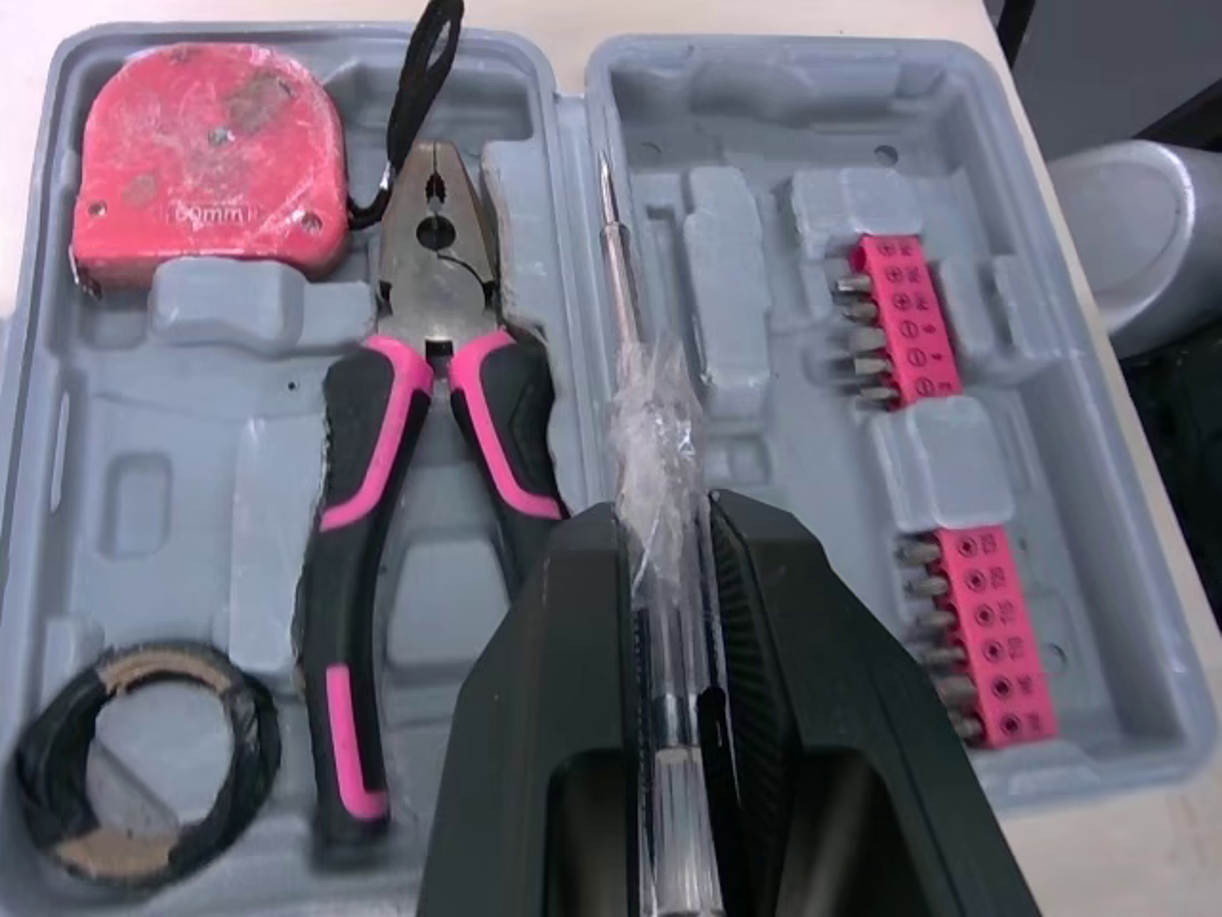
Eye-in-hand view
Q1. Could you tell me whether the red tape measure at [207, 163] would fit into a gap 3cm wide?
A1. No

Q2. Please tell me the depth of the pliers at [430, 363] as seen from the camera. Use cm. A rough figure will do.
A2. 17cm

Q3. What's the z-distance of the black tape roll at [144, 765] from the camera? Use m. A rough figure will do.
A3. 0.14m

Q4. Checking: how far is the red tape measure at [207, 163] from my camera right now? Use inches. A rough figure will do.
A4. 7in

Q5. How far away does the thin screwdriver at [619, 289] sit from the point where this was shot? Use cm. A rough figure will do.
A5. 14cm

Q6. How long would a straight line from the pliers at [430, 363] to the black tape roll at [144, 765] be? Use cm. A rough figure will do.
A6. 10cm

